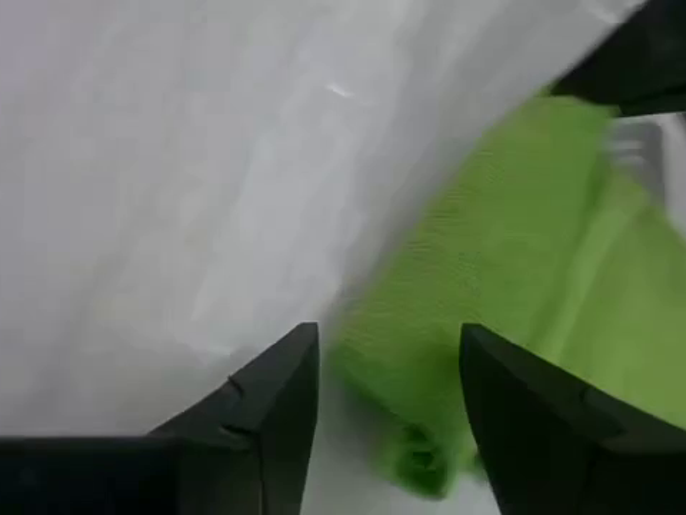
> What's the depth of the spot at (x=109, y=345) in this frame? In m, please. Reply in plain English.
The spot at (x=109, y=345) lies at roughly 0.120 metres from the camera.
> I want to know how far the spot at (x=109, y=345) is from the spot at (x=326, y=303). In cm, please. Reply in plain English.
Between the spot at (x=109, y=345) and the spot at (x=326, y=303), the distance is 6.2 centimetres.
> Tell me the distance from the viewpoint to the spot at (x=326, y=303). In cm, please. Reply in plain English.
The camera is separated from the spot at (x=326, y=303) by 14.8 centimetres.
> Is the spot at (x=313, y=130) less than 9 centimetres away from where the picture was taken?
No.
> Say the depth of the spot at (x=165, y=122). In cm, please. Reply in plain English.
The depth of the spot at (x=165, y=122) is 14.2 centimetres.
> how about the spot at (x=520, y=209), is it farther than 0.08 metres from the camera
Yes.
